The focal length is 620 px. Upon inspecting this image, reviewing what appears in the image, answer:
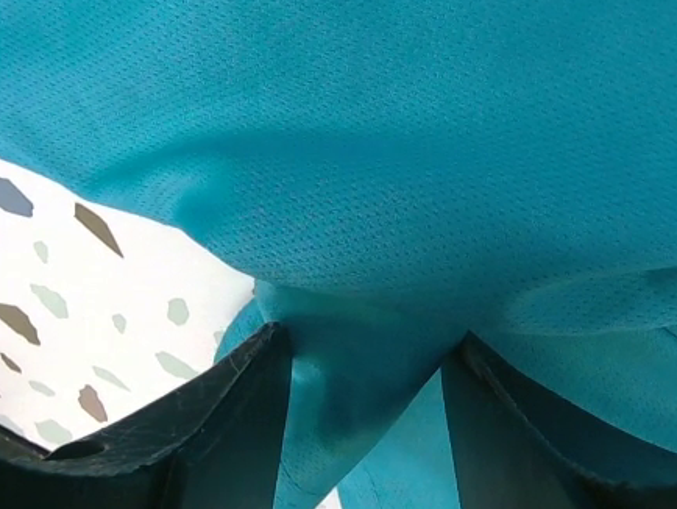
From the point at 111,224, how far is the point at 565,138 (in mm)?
120

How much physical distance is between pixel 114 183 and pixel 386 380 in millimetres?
82

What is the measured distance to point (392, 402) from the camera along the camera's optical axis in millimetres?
151

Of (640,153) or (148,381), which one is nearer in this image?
(640,153)

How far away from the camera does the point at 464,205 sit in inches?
4.62

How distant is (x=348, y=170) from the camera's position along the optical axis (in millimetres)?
124

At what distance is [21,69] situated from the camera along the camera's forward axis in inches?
5.69

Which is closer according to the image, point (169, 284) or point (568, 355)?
point (568, 355)

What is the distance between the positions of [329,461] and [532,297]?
7.0cm

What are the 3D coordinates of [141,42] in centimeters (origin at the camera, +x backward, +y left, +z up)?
(-12.9, 4.1, 4.4)

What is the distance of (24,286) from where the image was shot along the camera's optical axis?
0.20 metres

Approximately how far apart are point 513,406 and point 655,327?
0.05 meters

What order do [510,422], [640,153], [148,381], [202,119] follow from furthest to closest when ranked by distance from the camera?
[148,381] → [202,119] → [640,153] → [510,422]

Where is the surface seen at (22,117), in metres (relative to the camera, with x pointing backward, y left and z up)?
(-0.150, 0.075, 0.033)

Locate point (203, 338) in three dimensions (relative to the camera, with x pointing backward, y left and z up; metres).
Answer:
(-0.184, 0.040, -0.025)

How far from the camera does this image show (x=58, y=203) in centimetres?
17.3

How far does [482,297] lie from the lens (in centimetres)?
12.6

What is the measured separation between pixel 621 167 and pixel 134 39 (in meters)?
0.10

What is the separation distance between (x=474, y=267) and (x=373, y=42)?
0.153ft

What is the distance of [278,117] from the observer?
5.01 inches

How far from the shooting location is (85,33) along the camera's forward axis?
134mm

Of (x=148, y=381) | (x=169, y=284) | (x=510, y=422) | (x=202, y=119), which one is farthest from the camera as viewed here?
(x=148, y=381)
